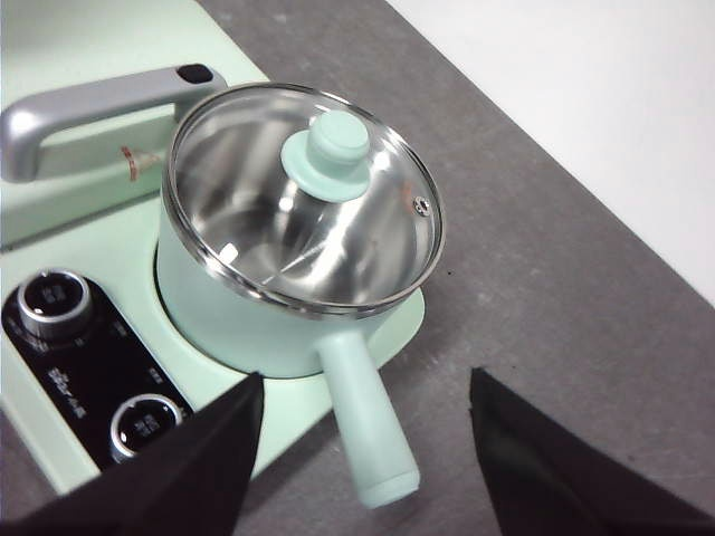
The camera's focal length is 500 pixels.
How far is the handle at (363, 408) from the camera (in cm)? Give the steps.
Physical size ≈ 8.3 cm
Opposite edges: (339, 333), (394, 500)
Apparent size = √((394 − 339)² + (500 − 333)²) = 176 px
Distance = focal length × physical size ÷ apparent size = 500 × 8.3 ÷ 176 = 23.6 cm
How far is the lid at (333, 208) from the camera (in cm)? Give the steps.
Physical size ≈ 15.6 cm
Opposite edges: (168, 161), (442, 239)
Apparent size = √((442 − 168)² + (239 − 161)²) = 285 px
Distance = focal length × physical size ÷ apparent size = 500 × 15.6 ÷ 285 = 27.4 cm
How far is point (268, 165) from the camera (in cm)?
30.2
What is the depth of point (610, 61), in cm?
58.7
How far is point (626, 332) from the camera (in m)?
0.540
